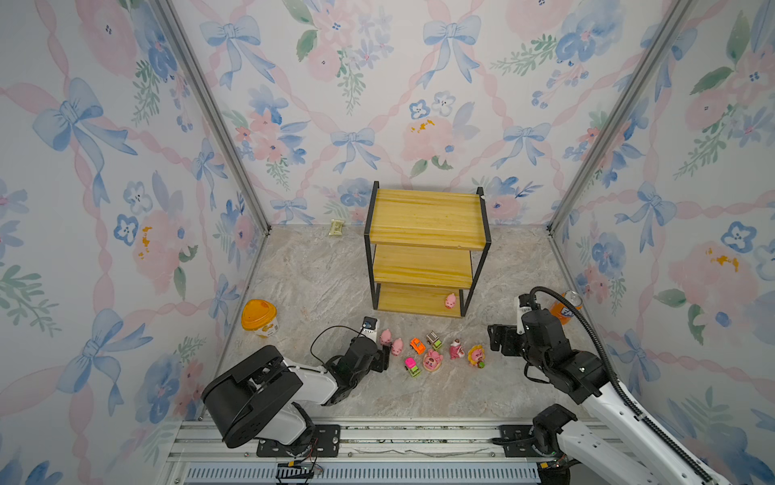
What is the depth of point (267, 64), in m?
0.81
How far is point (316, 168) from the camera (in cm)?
105.8
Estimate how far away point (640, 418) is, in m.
0.47
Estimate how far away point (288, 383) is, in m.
0.47
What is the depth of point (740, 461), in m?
0.59
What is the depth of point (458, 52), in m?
0.79
